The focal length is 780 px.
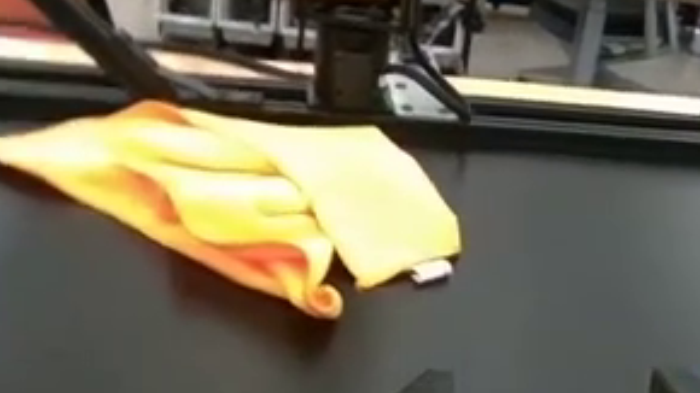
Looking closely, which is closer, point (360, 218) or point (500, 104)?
point (360, 218)

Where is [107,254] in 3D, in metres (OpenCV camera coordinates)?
(-0.123, 0.031, 0.428)

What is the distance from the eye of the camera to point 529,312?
400 mm

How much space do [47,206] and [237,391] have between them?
0.643ft

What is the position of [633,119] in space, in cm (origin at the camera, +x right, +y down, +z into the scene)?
(24.6, -6.8, 66.0)

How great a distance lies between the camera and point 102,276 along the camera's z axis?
409 millimetres

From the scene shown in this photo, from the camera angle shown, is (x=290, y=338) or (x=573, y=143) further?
(x=573, y=143)

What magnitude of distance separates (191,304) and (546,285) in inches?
7.41

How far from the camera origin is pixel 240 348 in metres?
0.361

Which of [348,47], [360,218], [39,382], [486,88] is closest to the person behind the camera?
[39,382]

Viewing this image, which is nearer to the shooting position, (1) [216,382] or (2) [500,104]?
(1) [216,382]

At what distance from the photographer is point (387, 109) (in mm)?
602

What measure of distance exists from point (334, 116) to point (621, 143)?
229 millimetres

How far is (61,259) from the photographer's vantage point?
42.0 cm

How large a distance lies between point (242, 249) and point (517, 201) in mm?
208

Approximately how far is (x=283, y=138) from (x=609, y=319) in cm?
22.2

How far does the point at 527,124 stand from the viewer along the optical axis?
0.618m

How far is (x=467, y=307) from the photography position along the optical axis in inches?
15.81

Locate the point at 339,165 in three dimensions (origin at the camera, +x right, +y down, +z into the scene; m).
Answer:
(-0.005, -0.018, 0.469)

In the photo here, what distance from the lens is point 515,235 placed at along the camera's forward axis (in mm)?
478

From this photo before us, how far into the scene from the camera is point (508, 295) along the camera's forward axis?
414 millimetres

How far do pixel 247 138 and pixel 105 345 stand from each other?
0.169m

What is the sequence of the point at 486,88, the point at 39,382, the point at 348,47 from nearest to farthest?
the point at 39,382 → the point at 348,47 → the point at 486,88
